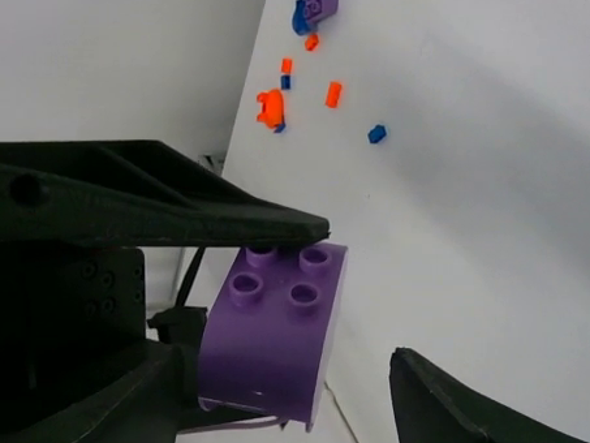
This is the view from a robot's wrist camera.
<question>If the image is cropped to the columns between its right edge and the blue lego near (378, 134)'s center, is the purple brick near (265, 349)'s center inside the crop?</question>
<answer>no</answer>
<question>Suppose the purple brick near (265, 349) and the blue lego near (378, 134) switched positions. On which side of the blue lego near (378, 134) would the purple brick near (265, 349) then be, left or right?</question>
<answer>right</answer>
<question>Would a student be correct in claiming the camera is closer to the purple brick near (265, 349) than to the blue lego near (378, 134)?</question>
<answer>yes</answer>
